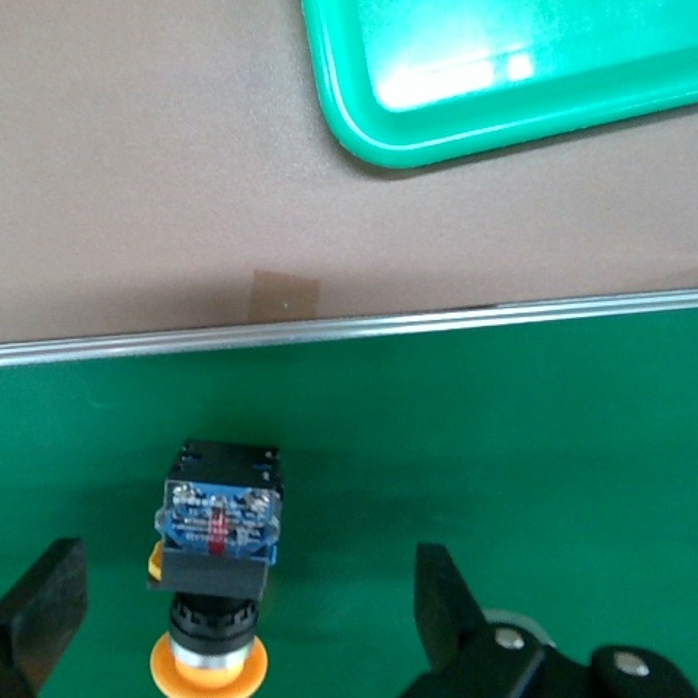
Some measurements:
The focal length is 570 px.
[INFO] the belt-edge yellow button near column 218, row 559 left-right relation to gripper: left
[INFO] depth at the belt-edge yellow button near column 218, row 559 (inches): 6.2
